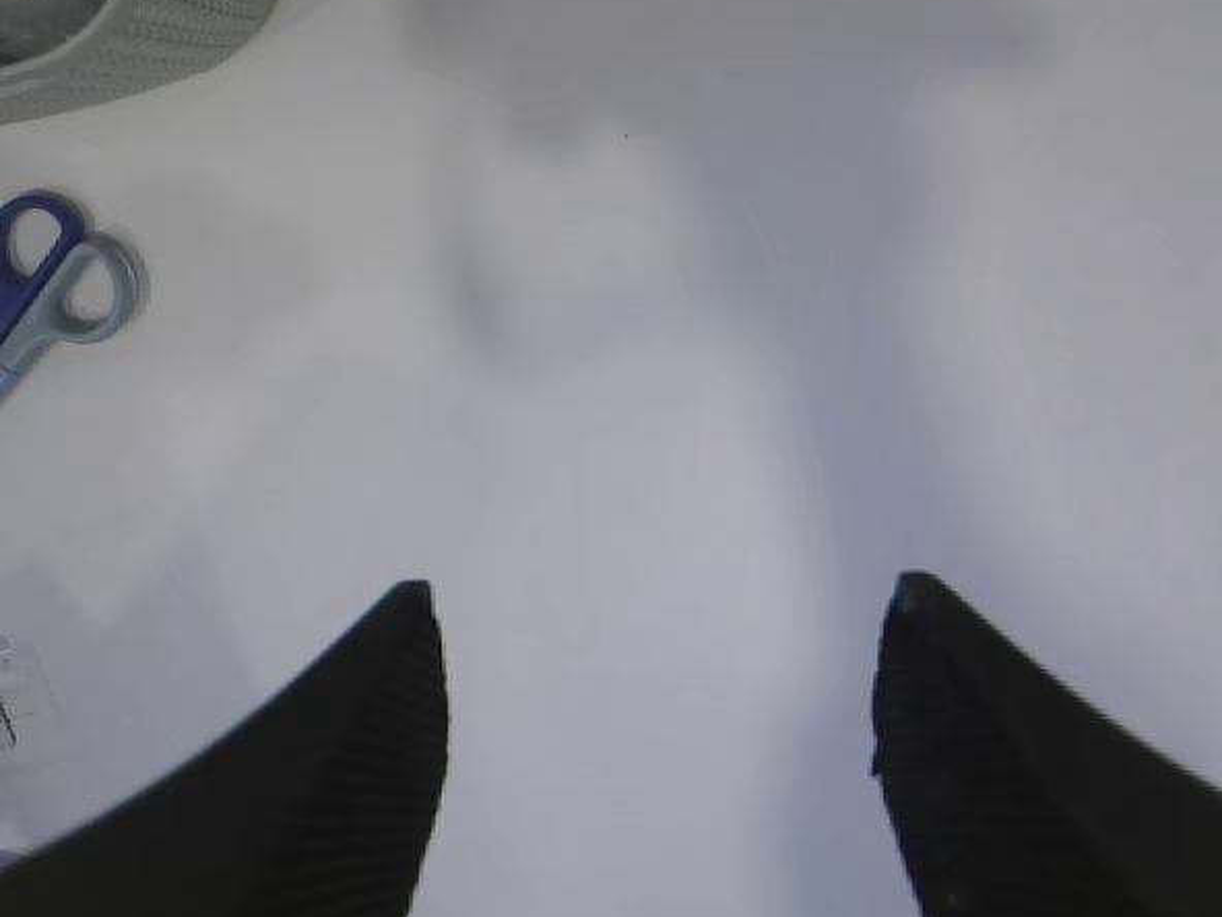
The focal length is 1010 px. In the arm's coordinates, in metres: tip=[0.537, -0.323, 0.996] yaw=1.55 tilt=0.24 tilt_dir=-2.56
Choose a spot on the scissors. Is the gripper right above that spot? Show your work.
Scissors: at (38, 319)
Spot straight below the gripper: (729, 327)
Offset right in the image ≈ -0.222 m
Offset up in the image ≈ 0.000 m
Image right, in the arm's axes = (cos(yaw), sin(yaw)) = (cos(1.55), sin(1.55)) = (0.021, 1.000)
Image up, in the arm's axes = (-sin(yaw), cos(yaw)) = (-1.000, 0.021)
Move = offset right · image right + offset up · image up = -0.222 · (0.021, 1.000) + 0.000 · (-1.000, 0.021) = (-0.005, -0.222) m
Target = tip + move = (0.537, -0.323) + (-0.005, -0.222) = (0.532, -0.545) m
Length of the move = √((-0.005)² + (-0.222)²) = 0.222 m
Lined up (within 0.02 m)? 0.222 ≥ 0.02, so no
